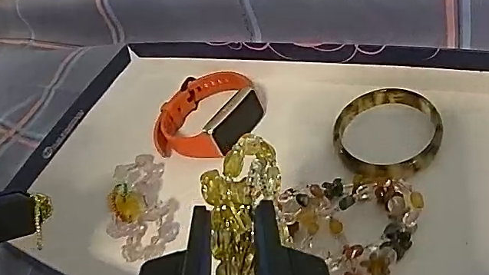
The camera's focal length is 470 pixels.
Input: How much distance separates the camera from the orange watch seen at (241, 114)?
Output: I'd say 11.2in.
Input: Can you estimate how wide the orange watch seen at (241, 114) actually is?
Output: Somewhere near 2.7in.
